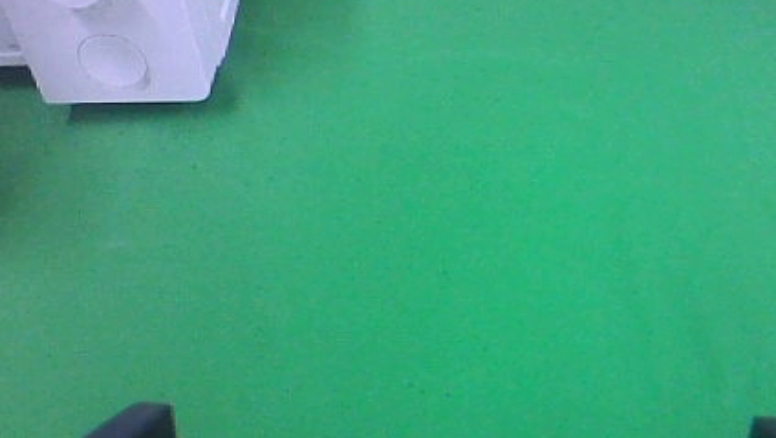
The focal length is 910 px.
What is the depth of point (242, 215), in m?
0.485
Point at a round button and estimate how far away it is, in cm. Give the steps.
Location: (112, 59)
Endpoints: (81, 61), (145, 61)
Size in the image = 145 − 81 = 64 px
True size ≈ 3.4 cm
Depth = focal length × true size ÷ size in the image = 910 × 3.4 ÷ 64 = 48.3 cm
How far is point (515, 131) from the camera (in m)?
0.531
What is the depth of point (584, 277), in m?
0.462
